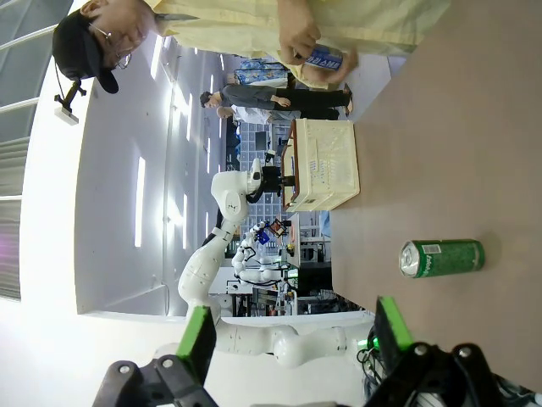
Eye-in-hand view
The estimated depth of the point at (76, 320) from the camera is 5.5 ft.
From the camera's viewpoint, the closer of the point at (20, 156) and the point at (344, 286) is the point at (344, 286).
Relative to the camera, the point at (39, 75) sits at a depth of 7.5 ft.
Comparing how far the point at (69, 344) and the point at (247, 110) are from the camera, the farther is the point at (247, 110).
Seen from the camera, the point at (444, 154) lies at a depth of 1.5 ft.
